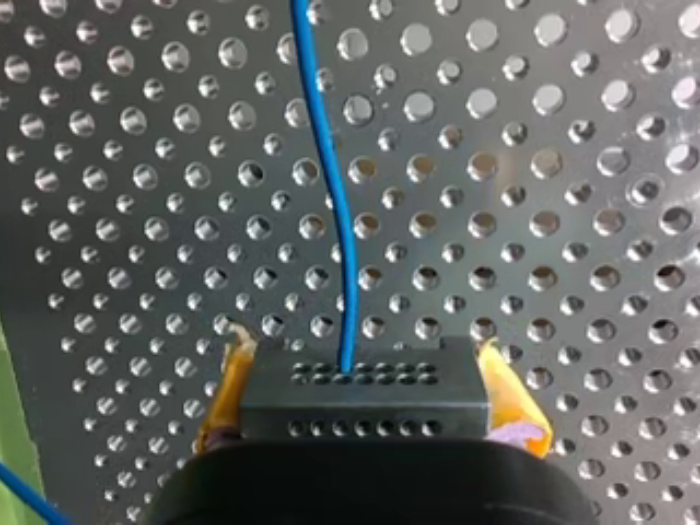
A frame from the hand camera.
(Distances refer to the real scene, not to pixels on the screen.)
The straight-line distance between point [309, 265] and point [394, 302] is 35 millimeters.
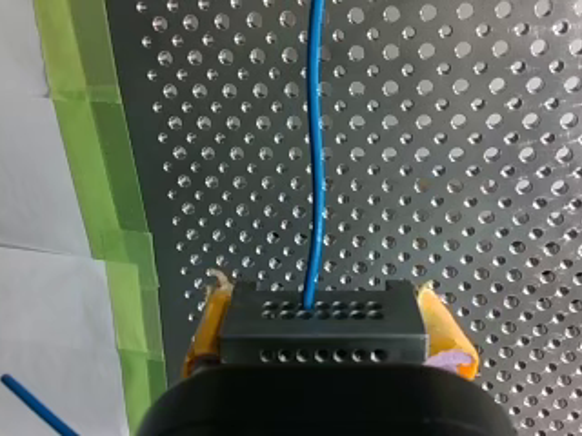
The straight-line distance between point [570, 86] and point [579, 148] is 36 millimeters.
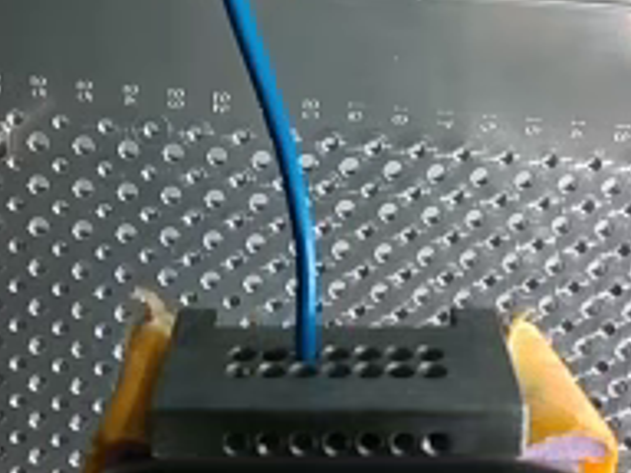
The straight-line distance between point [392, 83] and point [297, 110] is 44 millimeters.
